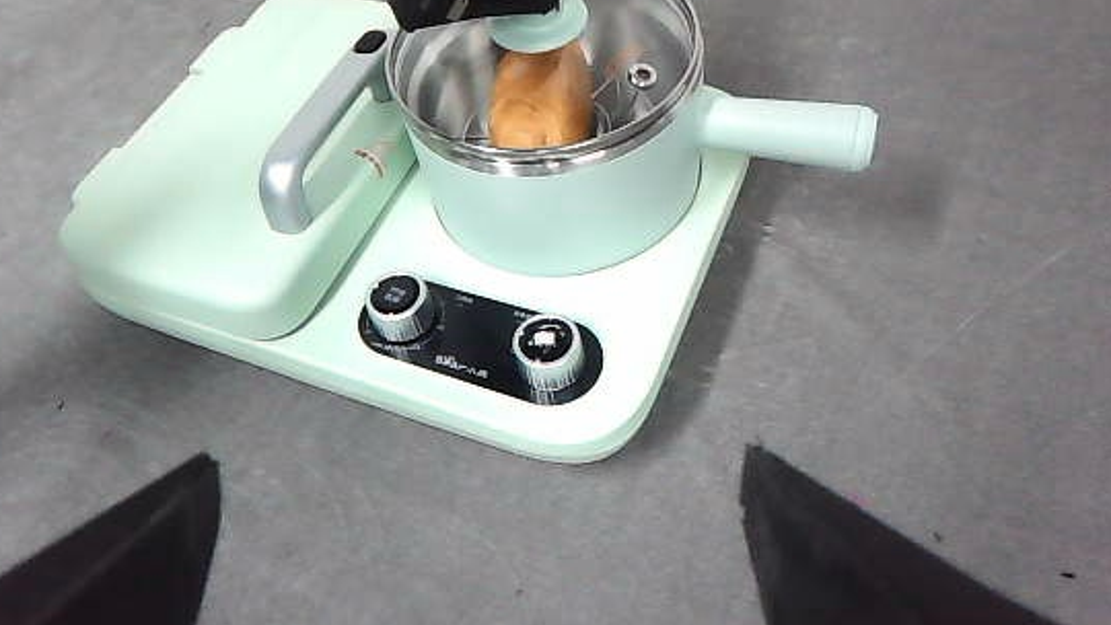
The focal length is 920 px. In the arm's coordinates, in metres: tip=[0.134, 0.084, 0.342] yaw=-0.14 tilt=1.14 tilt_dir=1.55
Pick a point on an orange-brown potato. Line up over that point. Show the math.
Orange-brown potato: pixel (542, 89)
Going straight down, the gripper lands: below the image
Gap right in the image ≈ -0.011 m
Gap up in the image ≈ 0.317 m
Image right, in the arm's axes = (cos(yaw), sin(yaw)) = (cos(-0.14), sin(-0.14)) = (0.990, -0.140)
Image up, in the arm's axes = (-sin(yaw), cos(yaw)) = (0.140, 0.990)
Move = gap right * image right + gap up * image up = -0.011 * (0.990, -0.140) + 0.317 * (0.140, 0.990) = (0.033, 0.315) m
New position = tip + move = (0.134, 0.084) + (0.033, 0.315) = (0.167, 0.399) m
Distance to move = sqrt(0.033^2 + 0.315^2) = 0.317 m
Already lined up (within 0.02 m)? 0.317 >= 0.02, so no
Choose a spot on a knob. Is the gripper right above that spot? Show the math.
Knob: pixel (548, 340)
Going straight down, the gripper lands: below the image
Gap right in the image ≈ -0.025 m
Gap up in the image ≈ 0.216 m
Image right, in the arm's axes = (cos(yaw), sin(yaw)) = (cos(-0.14), sin(-0.14)) = (0.990, -0.140)
Image up, in the arm's axes = (-sin(yaw), cos(yaw)) = (0.140, 0.990)
Move = gap right * image right + gap up * image up = -0.025 * (0.990, -0.140) + 0.216 * (0.140, 0.990) = (0.005, 0.217) m
New position = tip + move = (0.134, 0.084) + (0.005, 0.217) = (0.139, 0.301) m
Distance to move = sqrt(0.005^2 + 0.217^2) = 0.217 m
Lined up (within 0.02 m)? 0.217 >= 0.02, so no
